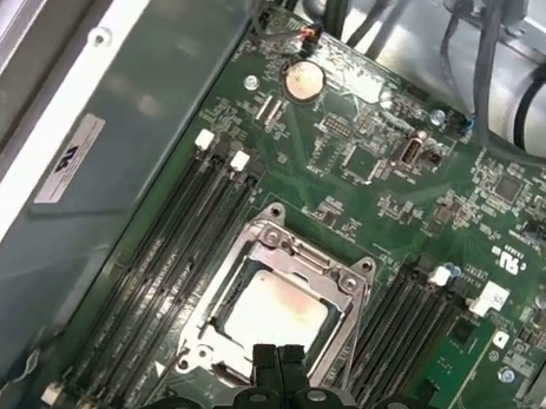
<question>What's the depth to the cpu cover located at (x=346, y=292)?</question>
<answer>24.3 cm.</answer>
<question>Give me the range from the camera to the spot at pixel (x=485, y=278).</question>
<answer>25.4 cm.</answer>
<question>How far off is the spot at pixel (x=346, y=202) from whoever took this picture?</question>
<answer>24.9 cm.</answer>
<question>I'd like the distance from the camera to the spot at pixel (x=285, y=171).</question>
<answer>24.8 cm.</answer>
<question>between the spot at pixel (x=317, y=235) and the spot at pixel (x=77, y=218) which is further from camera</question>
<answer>The spot at pixel (x=317, y=235).</answer>
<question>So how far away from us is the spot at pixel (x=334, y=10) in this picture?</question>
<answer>25.7 cm.</answer>
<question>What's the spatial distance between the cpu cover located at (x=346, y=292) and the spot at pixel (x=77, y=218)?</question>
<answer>13.8 cm.</answer>
